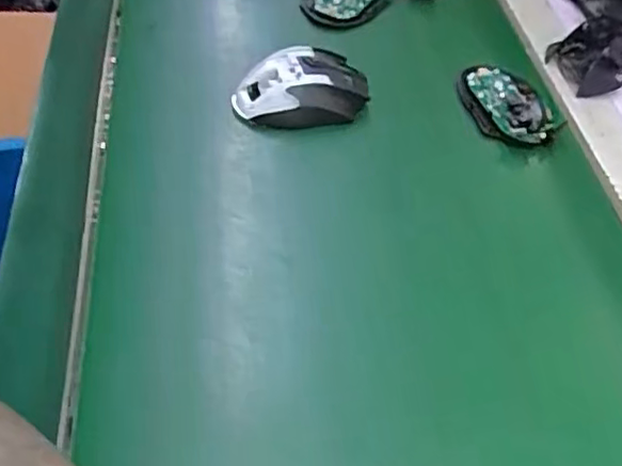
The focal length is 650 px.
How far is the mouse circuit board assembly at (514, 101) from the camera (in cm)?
58.0
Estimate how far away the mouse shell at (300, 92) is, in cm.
55.2
